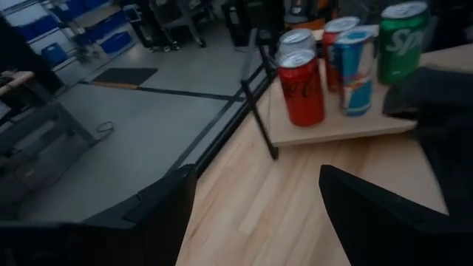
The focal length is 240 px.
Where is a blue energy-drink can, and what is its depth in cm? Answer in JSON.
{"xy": [353, 45], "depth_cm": 33.3}
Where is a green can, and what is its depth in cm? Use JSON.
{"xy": [404, 17], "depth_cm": 35.3}
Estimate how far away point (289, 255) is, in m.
0.33
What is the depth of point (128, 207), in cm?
6.5
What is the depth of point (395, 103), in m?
0.14
